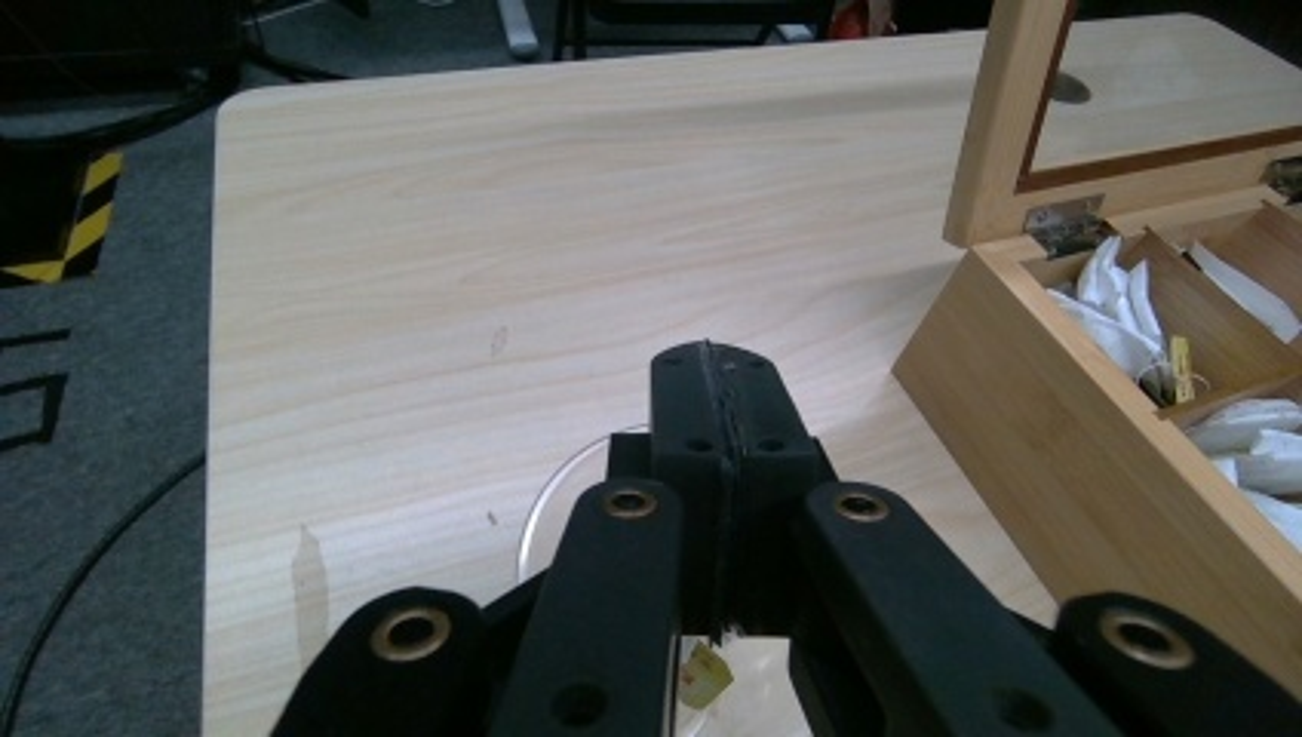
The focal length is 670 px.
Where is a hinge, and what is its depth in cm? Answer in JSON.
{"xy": [1064, 225], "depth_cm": 25.5}
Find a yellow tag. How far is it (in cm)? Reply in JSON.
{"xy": [1180, 363], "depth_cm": 23.5}
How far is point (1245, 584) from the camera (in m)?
0.179
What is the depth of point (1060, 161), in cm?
24.9
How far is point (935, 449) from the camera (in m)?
0.276
